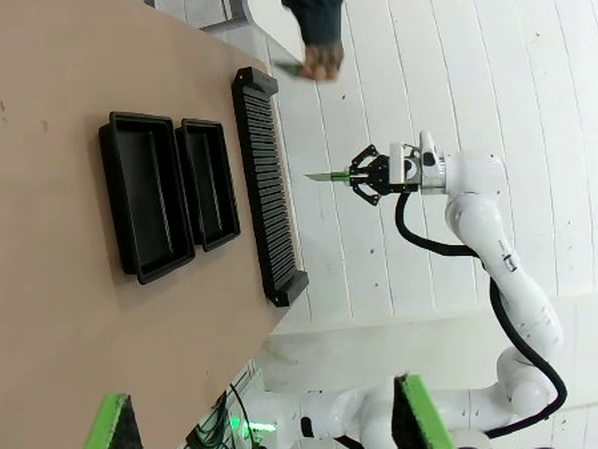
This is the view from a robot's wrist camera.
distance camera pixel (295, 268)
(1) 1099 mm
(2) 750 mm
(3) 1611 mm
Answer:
(1) 1099 mm
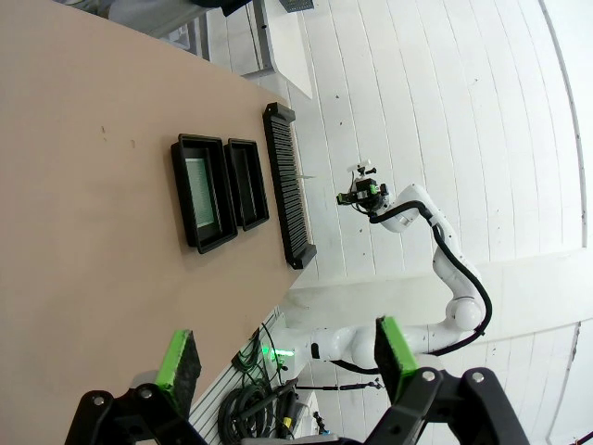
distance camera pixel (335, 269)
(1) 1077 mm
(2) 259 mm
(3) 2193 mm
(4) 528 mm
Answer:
(3) 2193 mm
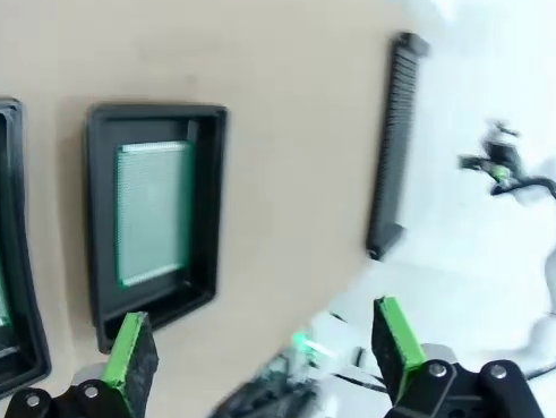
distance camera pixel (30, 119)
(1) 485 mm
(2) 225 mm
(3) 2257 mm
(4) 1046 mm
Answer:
(2) 225 mm
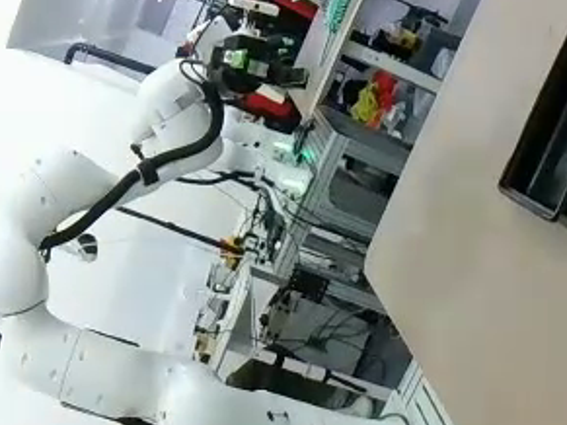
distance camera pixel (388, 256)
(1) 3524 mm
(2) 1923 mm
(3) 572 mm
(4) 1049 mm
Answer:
(4) 1049 mm
